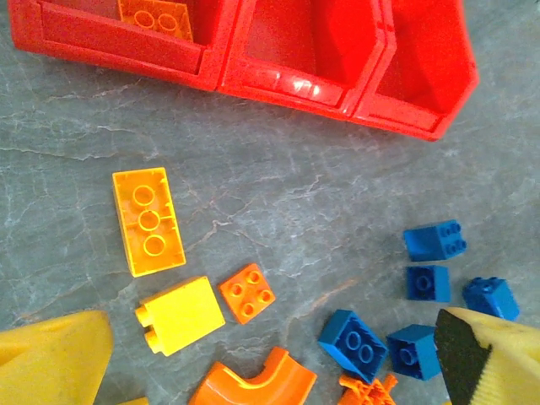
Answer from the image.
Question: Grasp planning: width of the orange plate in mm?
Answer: ~33mm.

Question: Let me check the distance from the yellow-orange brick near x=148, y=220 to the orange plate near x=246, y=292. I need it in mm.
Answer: ~85mm.

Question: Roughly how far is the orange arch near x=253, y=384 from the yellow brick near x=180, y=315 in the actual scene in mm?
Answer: ~72mm.

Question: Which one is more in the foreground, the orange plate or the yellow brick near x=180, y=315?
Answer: The yellow brick.

